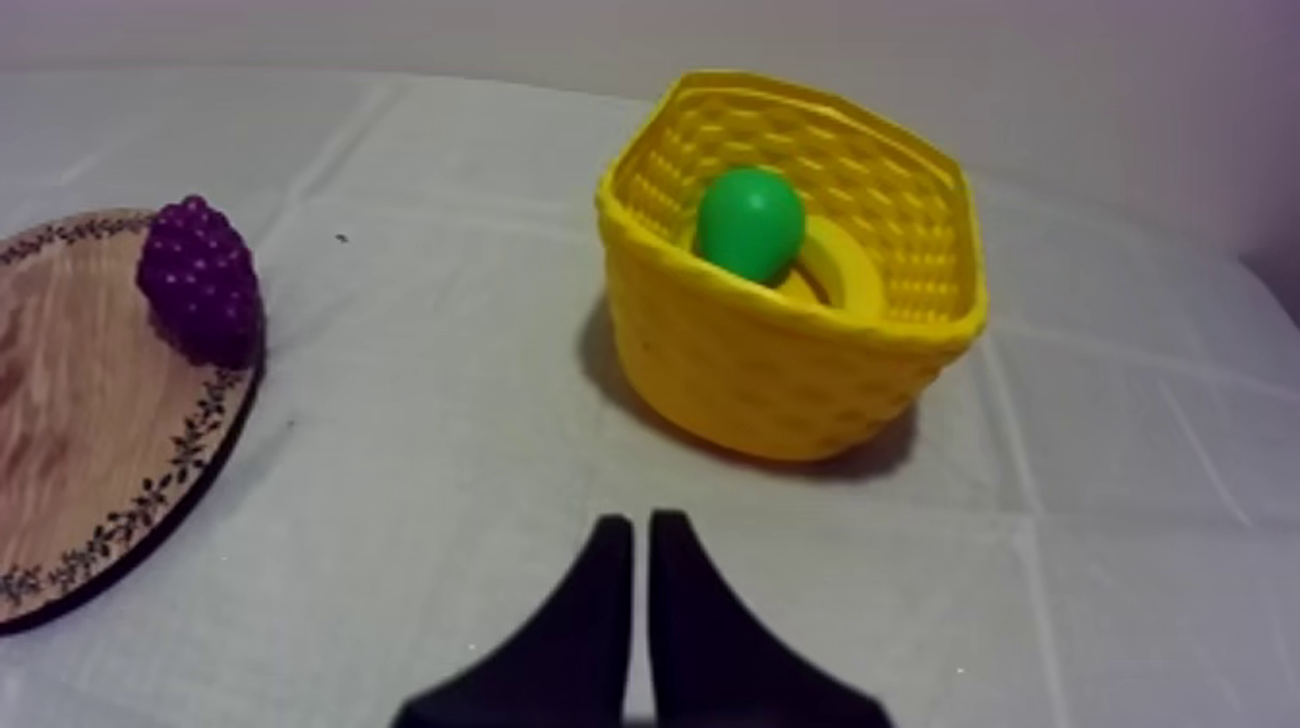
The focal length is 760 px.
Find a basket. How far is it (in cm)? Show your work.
Location: (774, 368)
Edge pixels: (600, 182), (954, 359)
Span in the image = √((954 − 600)² + (359 − 182)²) = 396 px
True span ≈ 16.3 cm
Distance = focal length × true span / span in the image = 760 × 16.3 / 396 = 31.3 cm
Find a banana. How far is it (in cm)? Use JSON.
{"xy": [854, 272], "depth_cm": 42.7}
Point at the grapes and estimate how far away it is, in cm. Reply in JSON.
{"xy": [200, 281], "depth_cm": 30.1}
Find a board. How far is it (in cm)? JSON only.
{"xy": [80, 407], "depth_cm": 29.2}
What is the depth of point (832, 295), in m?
0.428
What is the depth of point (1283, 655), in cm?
30.3
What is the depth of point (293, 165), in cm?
46.5
